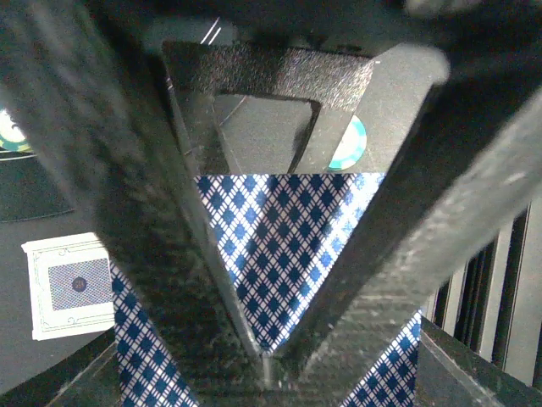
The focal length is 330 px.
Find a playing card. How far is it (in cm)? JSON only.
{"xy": [69, 266], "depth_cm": 21.5}
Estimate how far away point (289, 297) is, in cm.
6.7
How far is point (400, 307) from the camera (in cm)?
4.4
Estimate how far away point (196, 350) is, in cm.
4.5
